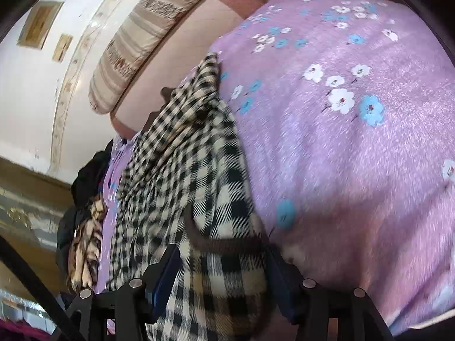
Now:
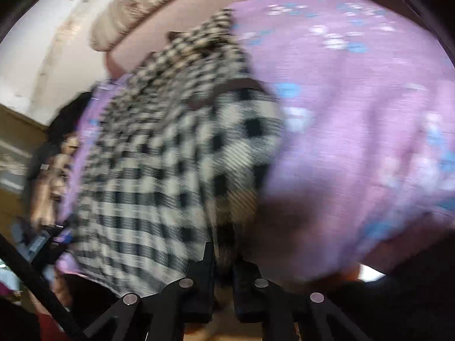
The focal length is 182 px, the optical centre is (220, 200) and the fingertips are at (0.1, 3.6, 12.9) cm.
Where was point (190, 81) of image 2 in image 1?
[187, 177]
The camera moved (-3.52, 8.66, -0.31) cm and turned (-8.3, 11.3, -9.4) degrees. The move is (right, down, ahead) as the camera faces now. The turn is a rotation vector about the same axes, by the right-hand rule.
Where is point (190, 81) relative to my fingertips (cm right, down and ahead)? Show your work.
In image 1: (187, 177)
Lens distortion: too large to triangulate
Depth ≈ 19.7 cm
Right of the camera ≈ -3.9 cm
Down from the camera ≈ -15.3 cm
Offset = (right, down, depth) - fingertips = (-3.9, -15.3, 19.7) - (0.1, 3.6, 12.9) = (-4.0, -18.9, 6.8) cm
Would closing now pinch that exact spot? no
